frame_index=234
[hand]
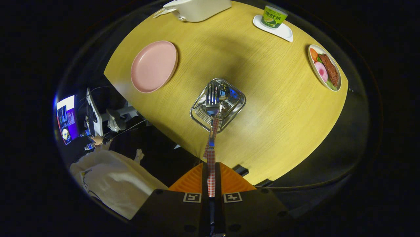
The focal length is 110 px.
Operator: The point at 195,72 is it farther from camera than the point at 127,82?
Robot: No.
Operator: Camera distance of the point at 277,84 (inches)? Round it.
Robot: 9 in.
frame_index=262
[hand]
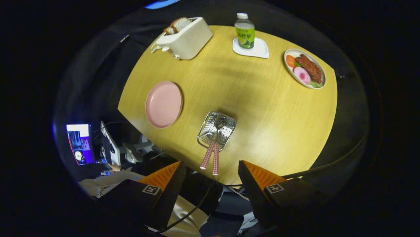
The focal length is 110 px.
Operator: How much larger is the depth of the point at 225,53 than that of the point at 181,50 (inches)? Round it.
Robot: 2 in.
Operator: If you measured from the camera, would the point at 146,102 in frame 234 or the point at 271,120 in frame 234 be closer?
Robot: The point at 271,120 in frame 234.
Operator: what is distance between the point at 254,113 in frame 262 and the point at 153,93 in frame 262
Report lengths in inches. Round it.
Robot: 16 in.
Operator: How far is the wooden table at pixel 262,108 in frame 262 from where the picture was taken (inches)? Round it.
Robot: 12 in.
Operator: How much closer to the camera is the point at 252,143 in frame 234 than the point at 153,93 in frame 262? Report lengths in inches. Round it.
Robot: 4 in.
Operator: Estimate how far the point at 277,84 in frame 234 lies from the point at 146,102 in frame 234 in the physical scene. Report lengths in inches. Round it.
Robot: 17 in.
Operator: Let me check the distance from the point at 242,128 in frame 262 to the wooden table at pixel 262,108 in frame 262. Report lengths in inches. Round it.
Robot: 4 in.
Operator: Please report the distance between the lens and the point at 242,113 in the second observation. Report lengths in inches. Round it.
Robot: 13 in.
